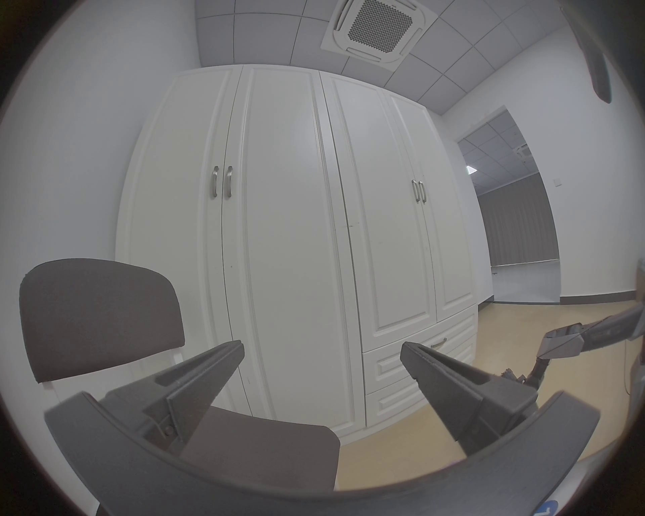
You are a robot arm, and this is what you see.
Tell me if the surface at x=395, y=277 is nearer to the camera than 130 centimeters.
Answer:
Yes
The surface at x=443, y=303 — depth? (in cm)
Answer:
The depth is 69.0 centimeters.
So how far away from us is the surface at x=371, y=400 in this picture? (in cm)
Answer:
Somewhere near 54.0 centimeters.
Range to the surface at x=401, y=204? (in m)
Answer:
Estimated at 0.669 meters.
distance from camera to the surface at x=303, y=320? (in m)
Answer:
Estimated at 0.506 meters.
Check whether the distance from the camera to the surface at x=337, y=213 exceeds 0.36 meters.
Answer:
Yes
